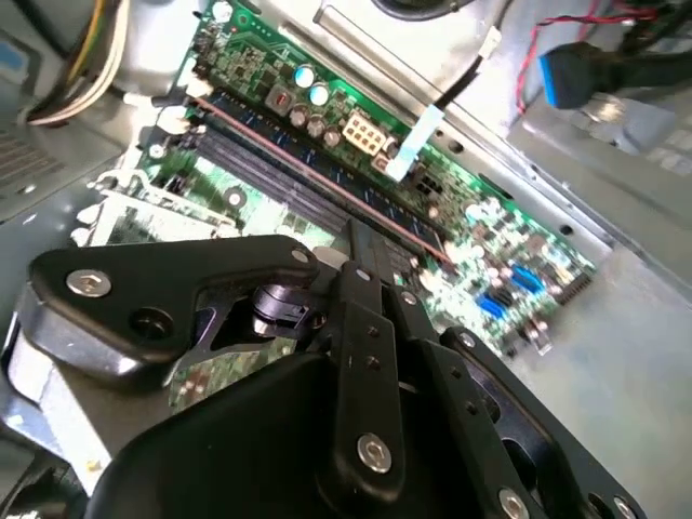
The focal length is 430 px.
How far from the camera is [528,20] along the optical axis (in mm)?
195

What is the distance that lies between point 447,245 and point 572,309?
9.4 cm

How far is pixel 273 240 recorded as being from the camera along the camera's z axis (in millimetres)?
113

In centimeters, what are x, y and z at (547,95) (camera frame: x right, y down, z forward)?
(8.4, -6.8, 17.6)

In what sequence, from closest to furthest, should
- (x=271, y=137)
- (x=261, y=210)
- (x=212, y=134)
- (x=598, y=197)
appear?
(x=598, y=197) < (x=271, y=137) < (x=212, y=134) < (x=261, y=210)

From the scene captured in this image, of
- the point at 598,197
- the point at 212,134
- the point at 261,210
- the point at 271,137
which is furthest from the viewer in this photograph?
the point at 261,210

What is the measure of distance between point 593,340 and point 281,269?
0.20 meters

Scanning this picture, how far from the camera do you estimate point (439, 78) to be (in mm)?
211

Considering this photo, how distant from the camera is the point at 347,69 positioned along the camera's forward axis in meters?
0.20

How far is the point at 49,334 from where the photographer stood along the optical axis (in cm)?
6.5

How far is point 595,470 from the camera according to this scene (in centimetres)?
8.6

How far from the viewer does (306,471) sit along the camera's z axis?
0.206ft

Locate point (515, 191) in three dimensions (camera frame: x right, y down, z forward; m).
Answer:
(0.093, -0.037, 0.234)

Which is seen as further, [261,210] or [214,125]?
[261,210]

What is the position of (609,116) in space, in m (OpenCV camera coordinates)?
(0.092, -0.050, 0.148)

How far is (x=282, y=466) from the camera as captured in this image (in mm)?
62

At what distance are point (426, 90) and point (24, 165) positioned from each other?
0.18 meters

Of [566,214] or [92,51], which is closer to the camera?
[92,51]

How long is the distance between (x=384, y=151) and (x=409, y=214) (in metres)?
0.03

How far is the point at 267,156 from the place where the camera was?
21.4 cm

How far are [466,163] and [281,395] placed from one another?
185mm

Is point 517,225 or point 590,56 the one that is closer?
point 590,56

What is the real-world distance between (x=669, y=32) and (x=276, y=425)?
175mm
